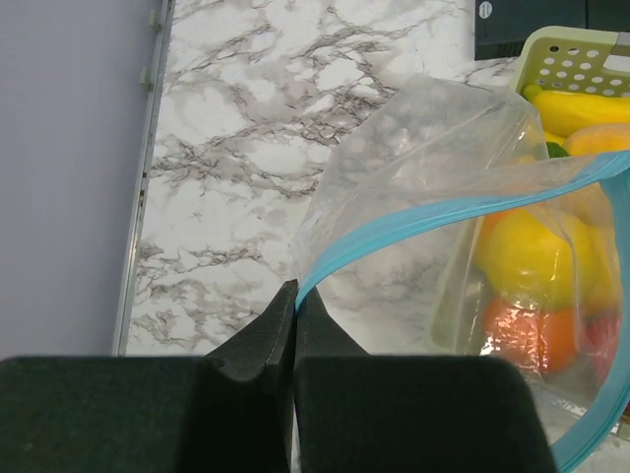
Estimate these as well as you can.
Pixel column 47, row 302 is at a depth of 460 mm.
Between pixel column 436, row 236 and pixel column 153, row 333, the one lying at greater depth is pixel column 153, row 333.
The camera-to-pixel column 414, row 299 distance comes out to 401 mm.
